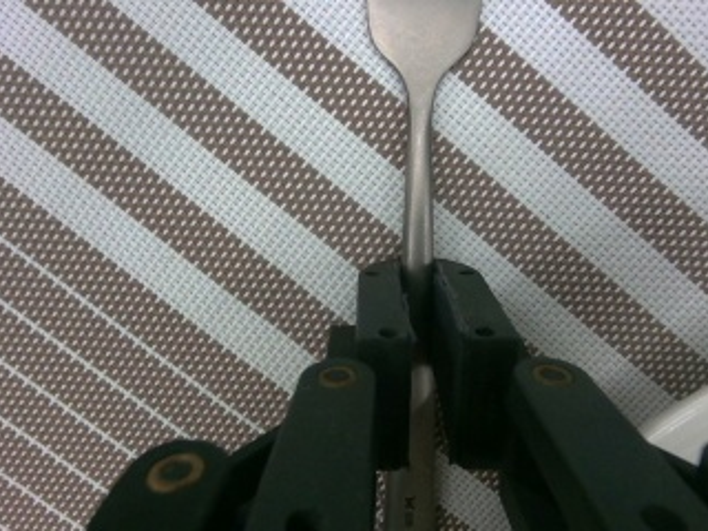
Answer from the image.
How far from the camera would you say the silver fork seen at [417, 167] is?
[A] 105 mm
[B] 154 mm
[A] 105 mm
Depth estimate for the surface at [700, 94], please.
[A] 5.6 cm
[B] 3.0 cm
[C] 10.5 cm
[C] 10.5 cm
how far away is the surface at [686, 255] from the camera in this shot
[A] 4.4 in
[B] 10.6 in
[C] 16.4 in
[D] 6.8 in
[A] 4.4 in
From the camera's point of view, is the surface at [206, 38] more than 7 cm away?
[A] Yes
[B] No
[A] Yes
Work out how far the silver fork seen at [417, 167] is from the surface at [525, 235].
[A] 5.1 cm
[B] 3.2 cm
[B] 3.2 cm
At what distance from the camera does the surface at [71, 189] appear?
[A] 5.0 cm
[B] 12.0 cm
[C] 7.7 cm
[B] 12.0 cm
